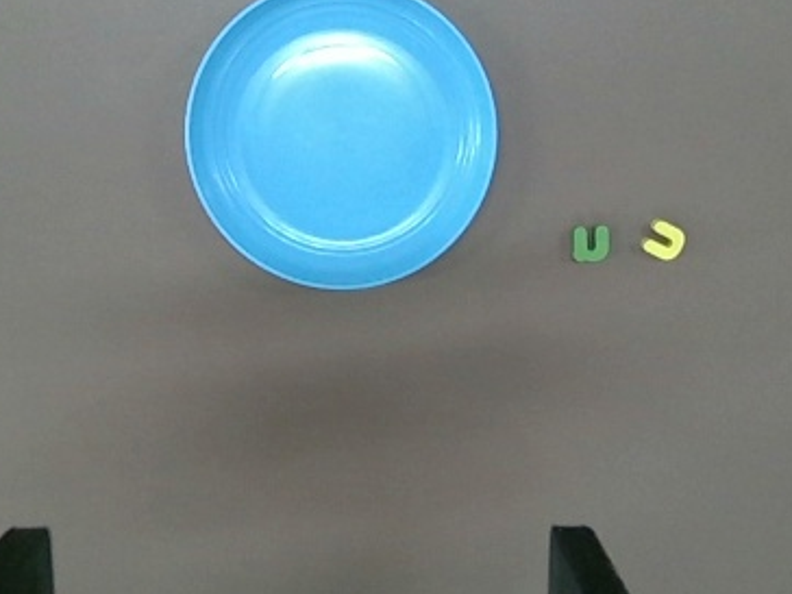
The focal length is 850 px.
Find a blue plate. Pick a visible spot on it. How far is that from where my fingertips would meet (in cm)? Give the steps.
Where the fingertips would meet: at (304, 545), depth ≈ 16.4 cm
Blue plate: at (342, 109), depth ≈ 55.0 cm
Forward = object depth − fingertip depth = 55.0 − 16.4 = 38.6 cm
Right of the fingertips ≈ 0.1 cm
Down from the fingertips ≈ -13.9 cm
Total distance = √(forward² + right² + down²) = √(38.6² + 0.1² + (-13.9)²) = 41.0 cm
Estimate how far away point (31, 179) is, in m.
0.564
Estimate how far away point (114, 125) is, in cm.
55.7
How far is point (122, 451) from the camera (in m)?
0.595
